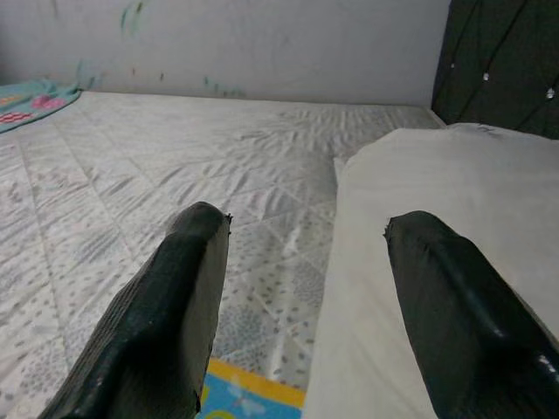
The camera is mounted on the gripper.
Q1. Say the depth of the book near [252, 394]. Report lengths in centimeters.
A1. 29.5 cm from the camera.

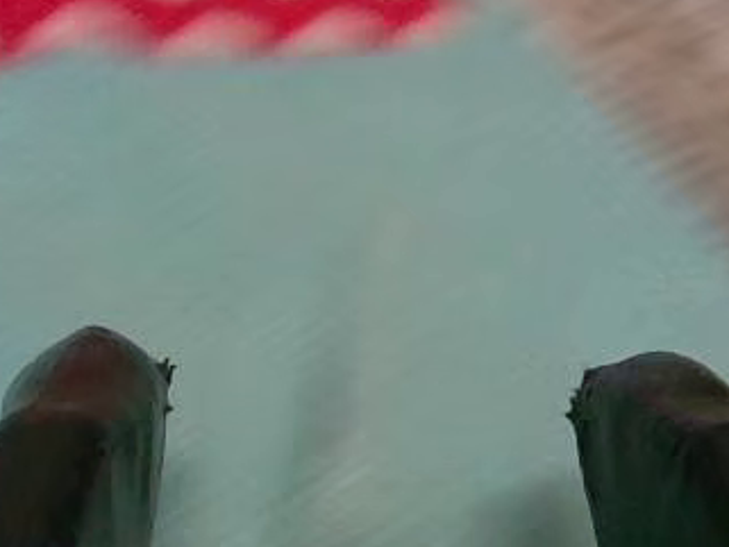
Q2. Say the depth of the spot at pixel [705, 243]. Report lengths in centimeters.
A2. 17.4 cm from the camera.

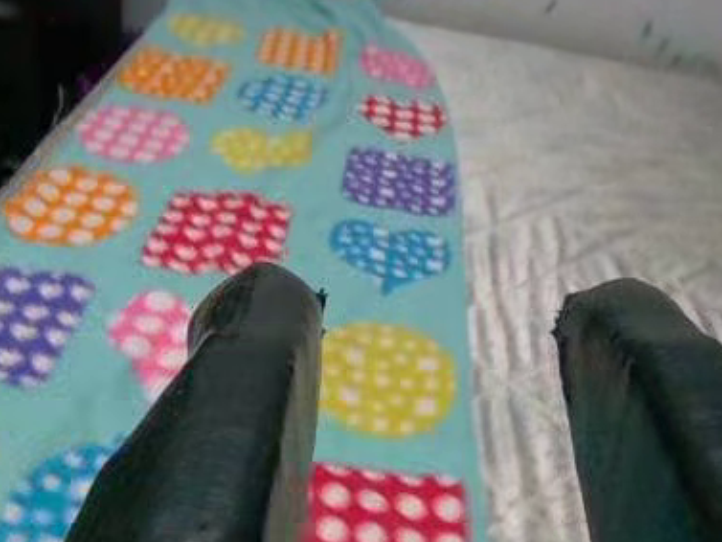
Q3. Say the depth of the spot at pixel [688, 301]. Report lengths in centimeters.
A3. 81.5 cm from the camera.

